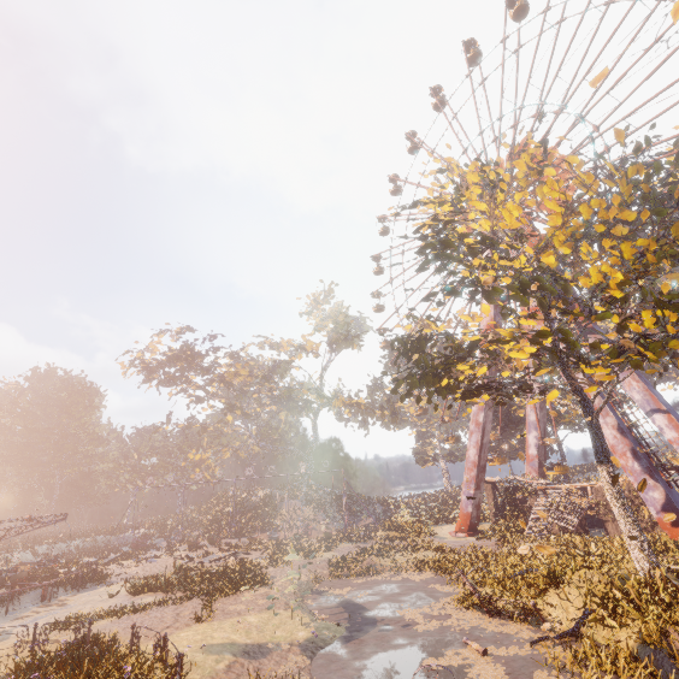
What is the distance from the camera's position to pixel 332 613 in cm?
1608

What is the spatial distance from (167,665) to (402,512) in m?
24.1

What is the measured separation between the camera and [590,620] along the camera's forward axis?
1160 centimetres

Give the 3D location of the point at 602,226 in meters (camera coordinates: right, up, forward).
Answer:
(7.32, 3.11, 10.78)

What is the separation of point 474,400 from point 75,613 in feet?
66.4

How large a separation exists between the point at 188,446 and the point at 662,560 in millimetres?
74659

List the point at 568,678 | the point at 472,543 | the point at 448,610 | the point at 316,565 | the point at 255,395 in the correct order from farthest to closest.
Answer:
the point at 255,395, the point at 472,543, the point at 316,565, the point at 448,610, the point at 568,678

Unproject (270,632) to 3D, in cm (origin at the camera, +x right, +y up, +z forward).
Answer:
(-248, -1053, 1373)

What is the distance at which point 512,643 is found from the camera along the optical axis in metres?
12.0

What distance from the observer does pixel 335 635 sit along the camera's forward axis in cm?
1357

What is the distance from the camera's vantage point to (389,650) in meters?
12.1

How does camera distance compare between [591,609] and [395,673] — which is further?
[591,609]

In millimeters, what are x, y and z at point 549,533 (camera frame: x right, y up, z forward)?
(13609, -12655, 24992)

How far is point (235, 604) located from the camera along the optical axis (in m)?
16.6

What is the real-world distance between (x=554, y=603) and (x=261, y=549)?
2558cm

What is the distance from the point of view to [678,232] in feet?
40.5

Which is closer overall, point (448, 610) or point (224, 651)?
point (224, 651)

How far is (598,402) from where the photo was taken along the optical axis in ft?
77.0

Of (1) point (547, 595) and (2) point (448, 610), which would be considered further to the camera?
(2) point (448, 610)

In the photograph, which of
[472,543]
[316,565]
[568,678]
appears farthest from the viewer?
[472,543]

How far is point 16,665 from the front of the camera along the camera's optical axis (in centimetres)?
1129

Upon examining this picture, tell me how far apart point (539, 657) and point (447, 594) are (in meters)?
7.05

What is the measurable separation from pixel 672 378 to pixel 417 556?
2417 inches
